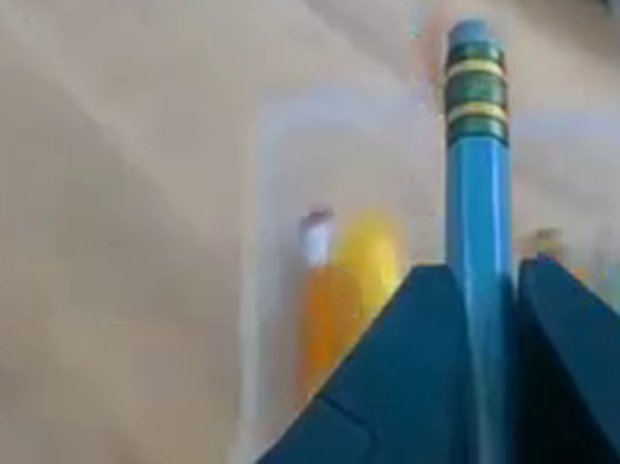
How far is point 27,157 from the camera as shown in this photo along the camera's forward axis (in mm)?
275

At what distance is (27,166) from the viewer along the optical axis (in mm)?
273

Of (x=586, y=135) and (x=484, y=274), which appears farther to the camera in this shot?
(x=586, y=135)

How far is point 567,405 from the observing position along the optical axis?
7.5cm

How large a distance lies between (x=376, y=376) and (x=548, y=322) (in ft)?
0.06

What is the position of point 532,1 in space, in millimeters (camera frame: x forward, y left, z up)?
(358, -80, 82)

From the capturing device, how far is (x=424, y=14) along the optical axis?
1.125 feet

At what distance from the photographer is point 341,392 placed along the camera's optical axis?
77mm

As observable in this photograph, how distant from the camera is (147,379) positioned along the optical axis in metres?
0.23

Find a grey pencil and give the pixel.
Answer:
(475,176)

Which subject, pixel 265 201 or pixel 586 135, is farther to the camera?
pixel 586 135

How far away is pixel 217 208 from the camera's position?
27.3cm

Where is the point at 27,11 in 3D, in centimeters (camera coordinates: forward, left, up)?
(31.6, 8.6, 6.8)

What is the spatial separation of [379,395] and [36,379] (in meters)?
0.17

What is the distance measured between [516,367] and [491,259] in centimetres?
1.7

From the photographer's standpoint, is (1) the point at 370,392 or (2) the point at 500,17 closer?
(1) the point at 370,392

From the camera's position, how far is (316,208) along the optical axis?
277 millimetres

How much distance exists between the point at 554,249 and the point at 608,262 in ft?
0.05
